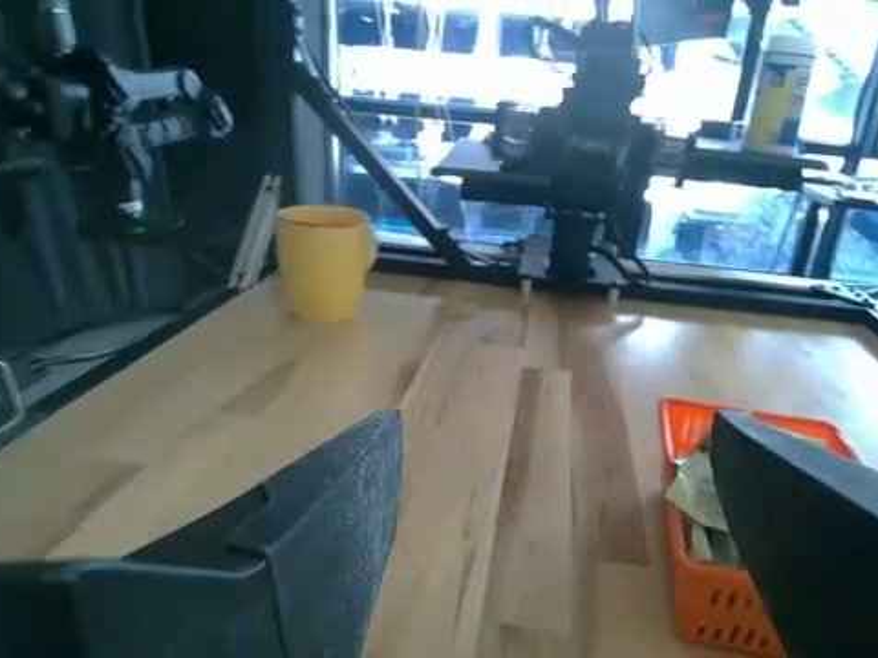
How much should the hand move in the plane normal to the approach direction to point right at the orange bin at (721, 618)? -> right: 8.4cm, down: 15.8cm
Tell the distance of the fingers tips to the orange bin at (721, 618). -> 20.9cm
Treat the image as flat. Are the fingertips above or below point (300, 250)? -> below
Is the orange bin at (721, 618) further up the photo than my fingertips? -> no
